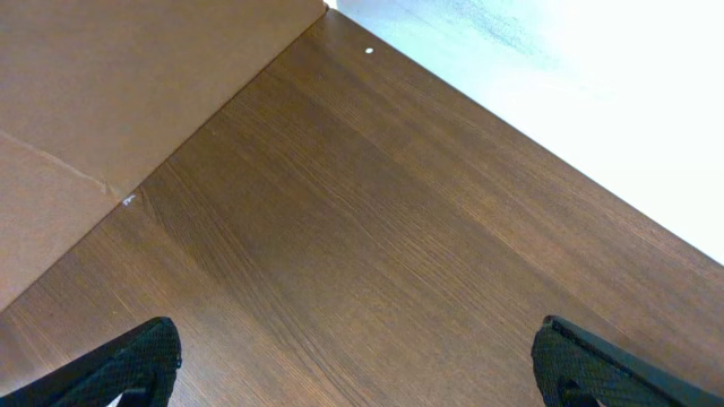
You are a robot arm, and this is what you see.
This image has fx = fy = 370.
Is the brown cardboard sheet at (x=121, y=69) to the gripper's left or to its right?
left
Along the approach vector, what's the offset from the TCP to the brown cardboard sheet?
34.5 centimetres
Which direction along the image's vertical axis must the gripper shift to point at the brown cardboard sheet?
up
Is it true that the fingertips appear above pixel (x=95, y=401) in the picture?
yes
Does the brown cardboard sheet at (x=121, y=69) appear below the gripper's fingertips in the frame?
no
